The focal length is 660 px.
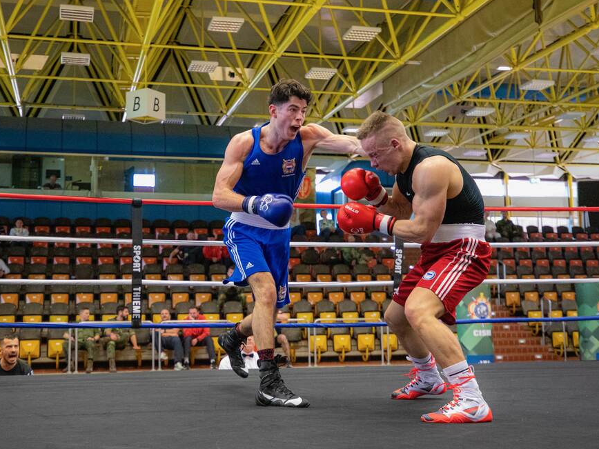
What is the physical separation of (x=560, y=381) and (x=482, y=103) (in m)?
14.7

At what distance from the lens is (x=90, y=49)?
14691mm

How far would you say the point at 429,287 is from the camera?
7.60ft

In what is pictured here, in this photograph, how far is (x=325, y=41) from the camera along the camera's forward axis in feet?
47.8

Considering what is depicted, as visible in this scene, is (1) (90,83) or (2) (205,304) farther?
(1) (90,83)

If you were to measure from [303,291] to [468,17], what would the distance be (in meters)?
4.93

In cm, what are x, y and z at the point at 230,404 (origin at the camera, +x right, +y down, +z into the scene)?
(-25, 64, 234)

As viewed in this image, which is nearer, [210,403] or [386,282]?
[210,403]

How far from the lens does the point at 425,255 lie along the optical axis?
2.50 metres

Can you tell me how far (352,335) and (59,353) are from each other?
387cm

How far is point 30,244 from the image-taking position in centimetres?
1035

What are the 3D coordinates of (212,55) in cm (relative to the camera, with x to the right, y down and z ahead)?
(-202, -393, 1520)

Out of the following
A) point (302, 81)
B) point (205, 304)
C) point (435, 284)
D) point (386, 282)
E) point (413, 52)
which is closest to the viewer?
point (435, 284)

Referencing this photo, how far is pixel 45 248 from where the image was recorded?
1004 centimetres

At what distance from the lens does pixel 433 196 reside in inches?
89.4

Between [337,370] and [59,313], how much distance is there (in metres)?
5.64

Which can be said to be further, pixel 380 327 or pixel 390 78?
pixel 390 78

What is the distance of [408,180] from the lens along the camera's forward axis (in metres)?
2.43

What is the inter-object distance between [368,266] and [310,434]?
8896 mm

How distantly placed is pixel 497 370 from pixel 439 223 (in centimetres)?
161

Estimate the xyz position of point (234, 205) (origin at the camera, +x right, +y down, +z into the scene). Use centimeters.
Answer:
(-25, -7, 253)

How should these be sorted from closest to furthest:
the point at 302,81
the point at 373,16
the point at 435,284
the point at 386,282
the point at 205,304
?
the point at 435,284
the point at 386,282
the point at 205,304
the point at 373,16
the point at 302,81

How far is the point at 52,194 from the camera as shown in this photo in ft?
44.6
